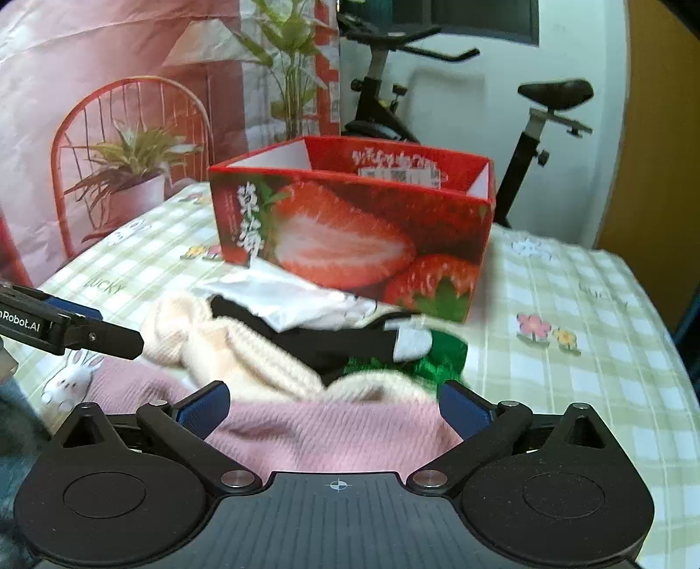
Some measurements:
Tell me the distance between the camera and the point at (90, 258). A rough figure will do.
around 45 cm
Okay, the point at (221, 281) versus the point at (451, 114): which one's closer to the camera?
the point at (221, 281)
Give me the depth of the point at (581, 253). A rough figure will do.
around 46 cm
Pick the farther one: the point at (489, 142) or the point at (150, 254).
the point at (489, 142)
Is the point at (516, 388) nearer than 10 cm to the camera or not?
no
